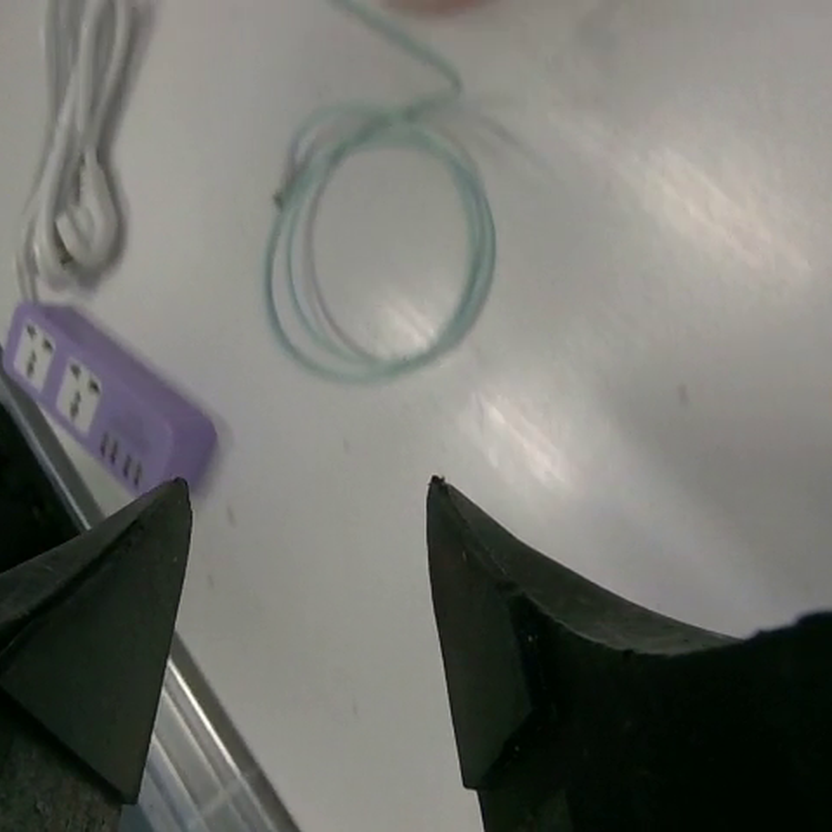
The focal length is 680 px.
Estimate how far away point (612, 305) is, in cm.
24.8
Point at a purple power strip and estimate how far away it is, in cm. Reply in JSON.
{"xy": [151, 437], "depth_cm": 35.0}
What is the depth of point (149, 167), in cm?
38.4
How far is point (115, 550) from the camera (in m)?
0.100
